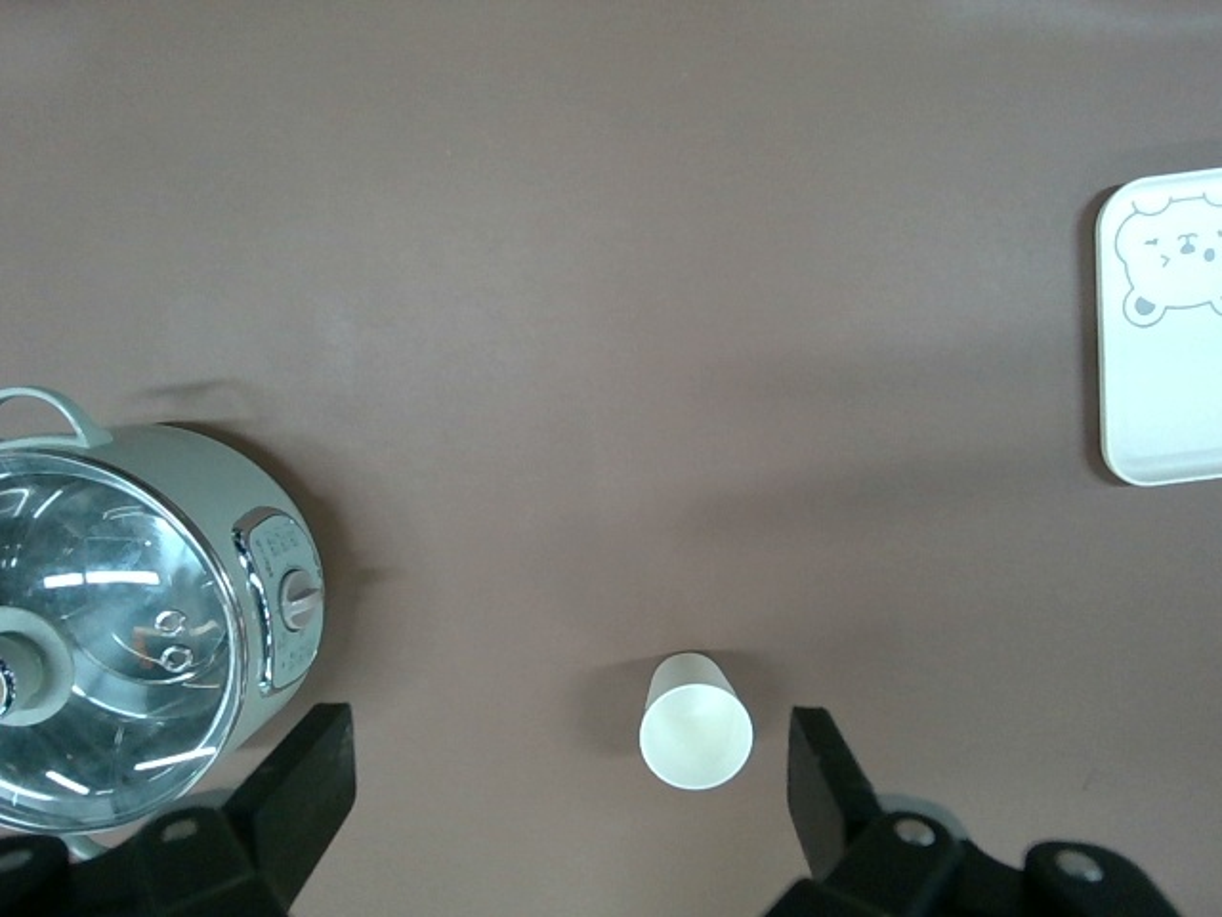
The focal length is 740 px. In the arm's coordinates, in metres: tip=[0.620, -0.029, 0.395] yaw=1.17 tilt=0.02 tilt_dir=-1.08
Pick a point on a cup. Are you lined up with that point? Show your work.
Cup: pixel (697, 734)
Spot straight below the gripper: (611, 493)
Offset right in the image ≈ 0.059 m
Offset up in the image ≈ -0.165 m
Image right, in the arm's axes = (cos(yaw), sin(yaw)) = (cos(1.17), sin(1.17)) = (0.390, 0.921)
Image up, in the arm's axes = (-sin(yaw), cos(yaw)) = (-0.921, 0.390)
Move = offset right * image right + offset up * image up = 0.059 * (0.390, 0.921) + (-0.165) * (-0.921, 0.390) = (0.175, -0.010) m
Goal = tip + move = (0.620, -0.029) + (0.175, -0.010) = (0.795, -0.039) m
Length of the move = sqrt(0.175^2 + (-0.010)^2) = 0.175 m
Lined up (within 0.02 m)? 0.175 >= 0.02, so no
